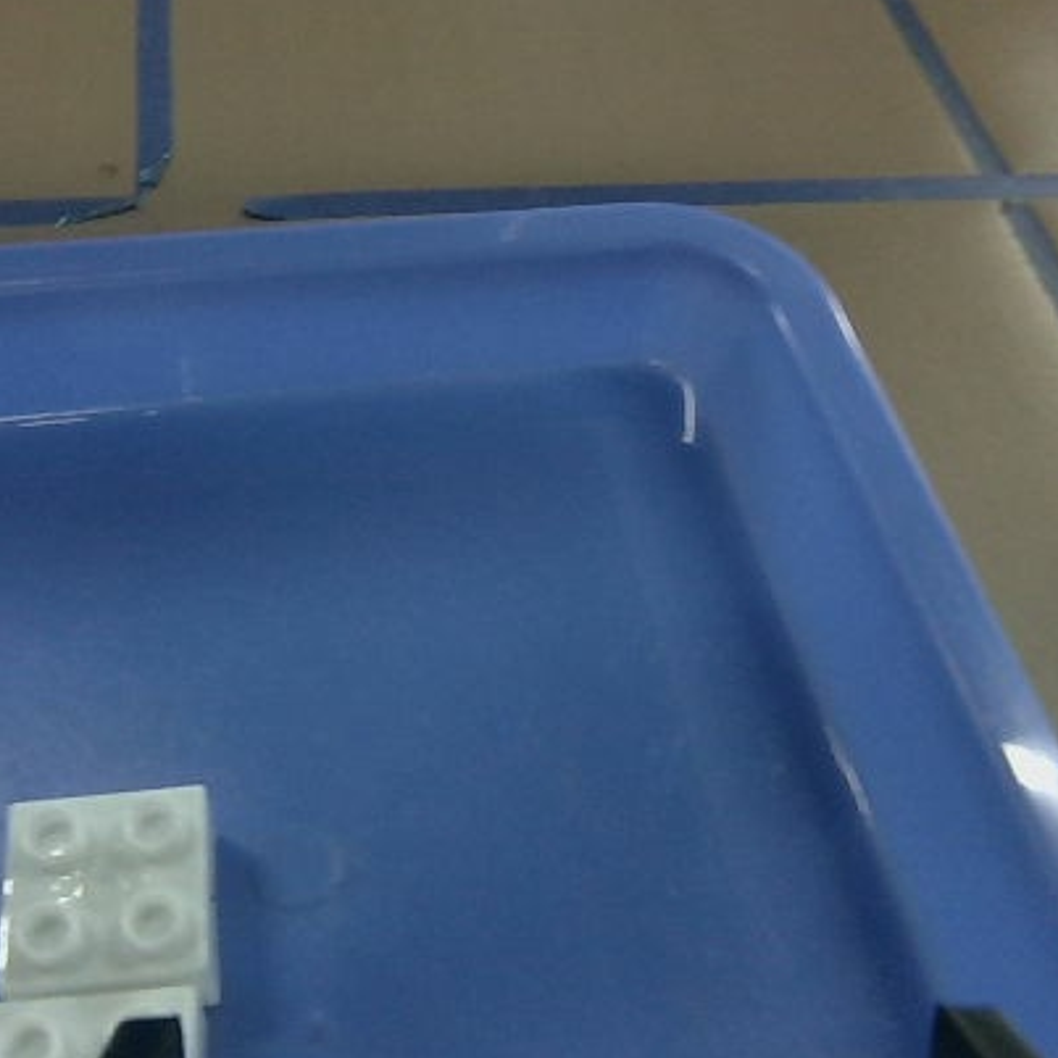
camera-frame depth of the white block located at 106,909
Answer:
Its depth is about 196 millimeters.
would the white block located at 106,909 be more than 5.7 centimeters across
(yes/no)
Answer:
No.
